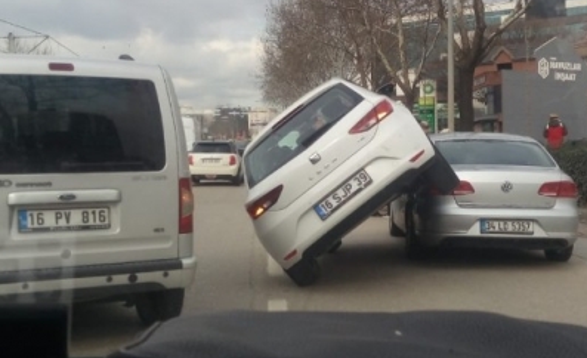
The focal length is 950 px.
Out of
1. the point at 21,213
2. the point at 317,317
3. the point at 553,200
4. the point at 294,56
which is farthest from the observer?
the point at 294,56

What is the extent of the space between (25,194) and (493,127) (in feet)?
82.6

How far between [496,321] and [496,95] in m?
35.0

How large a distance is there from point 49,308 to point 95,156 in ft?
12.7

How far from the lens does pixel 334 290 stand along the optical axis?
756 cm

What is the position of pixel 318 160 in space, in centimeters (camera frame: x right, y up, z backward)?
(22, 16, -843)

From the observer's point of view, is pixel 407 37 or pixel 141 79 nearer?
pixel 141 79

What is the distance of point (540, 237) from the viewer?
28.0 ft

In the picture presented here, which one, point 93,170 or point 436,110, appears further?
point 436,110

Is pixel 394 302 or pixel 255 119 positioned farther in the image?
pixel 255 119

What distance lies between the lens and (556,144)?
48.3 feet

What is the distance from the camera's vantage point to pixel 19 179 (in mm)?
5988

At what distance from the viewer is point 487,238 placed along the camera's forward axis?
8.59 m

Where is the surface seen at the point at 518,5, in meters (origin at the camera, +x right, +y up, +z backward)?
(5.29, 4.10, -21.97)

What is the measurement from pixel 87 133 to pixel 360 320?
4.10m

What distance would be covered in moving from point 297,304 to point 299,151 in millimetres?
1922

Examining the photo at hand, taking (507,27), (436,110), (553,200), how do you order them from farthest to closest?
(436,110) → (507,27) → (553,200)

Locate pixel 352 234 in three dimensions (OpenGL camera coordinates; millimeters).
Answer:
(718, -672, -11487)

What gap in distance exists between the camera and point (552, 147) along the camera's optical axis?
45.2 feet

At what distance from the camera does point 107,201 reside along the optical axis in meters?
6.34

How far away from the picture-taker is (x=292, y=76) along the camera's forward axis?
156ft

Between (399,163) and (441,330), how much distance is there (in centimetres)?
601

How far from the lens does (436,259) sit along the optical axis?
9.08 metres
